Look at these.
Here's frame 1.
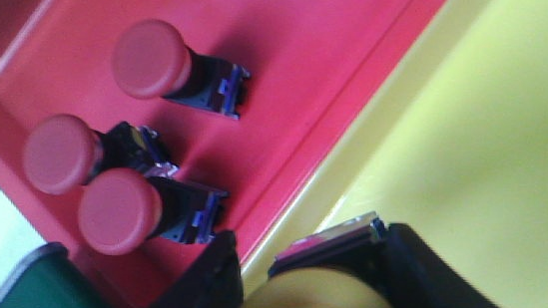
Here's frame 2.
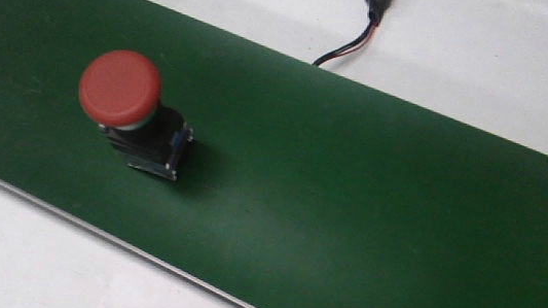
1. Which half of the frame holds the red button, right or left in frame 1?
left
